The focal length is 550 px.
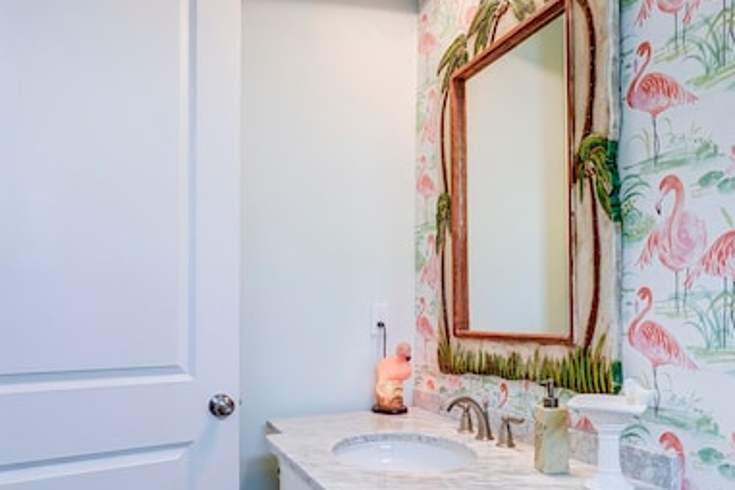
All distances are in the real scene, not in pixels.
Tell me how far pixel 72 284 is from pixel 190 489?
59 centimetres

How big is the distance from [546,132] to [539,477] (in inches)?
31.9

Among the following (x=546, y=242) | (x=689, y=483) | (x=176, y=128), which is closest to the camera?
(x=689, y=483)

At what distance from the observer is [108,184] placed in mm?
1470

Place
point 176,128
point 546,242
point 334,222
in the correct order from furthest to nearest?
point 334,222
point 176,128
point 546,242

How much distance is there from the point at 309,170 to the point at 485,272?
70cm

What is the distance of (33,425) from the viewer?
134 centimetres

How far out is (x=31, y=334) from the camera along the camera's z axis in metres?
1.36

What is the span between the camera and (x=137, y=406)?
1430 millimetres

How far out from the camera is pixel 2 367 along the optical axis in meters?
1.33

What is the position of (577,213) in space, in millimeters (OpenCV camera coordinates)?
(474, -69, 1199)

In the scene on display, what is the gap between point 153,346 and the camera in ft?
4.81

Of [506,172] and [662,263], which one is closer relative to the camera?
[662,263]

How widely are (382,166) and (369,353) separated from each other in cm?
66

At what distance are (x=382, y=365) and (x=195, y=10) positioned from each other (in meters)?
1.13

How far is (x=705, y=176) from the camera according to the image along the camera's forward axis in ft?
3.10

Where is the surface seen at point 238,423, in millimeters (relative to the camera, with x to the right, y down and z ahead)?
(-358, 511, 1571)

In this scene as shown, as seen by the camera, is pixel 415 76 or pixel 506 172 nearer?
pixel 506 172

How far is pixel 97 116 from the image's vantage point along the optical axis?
1.48 meters

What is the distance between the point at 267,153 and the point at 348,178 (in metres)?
0.27

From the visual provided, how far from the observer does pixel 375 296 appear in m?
1.92

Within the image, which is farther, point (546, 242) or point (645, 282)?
point (546, 242)

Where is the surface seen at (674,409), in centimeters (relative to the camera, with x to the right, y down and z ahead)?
(58, 31, 95)
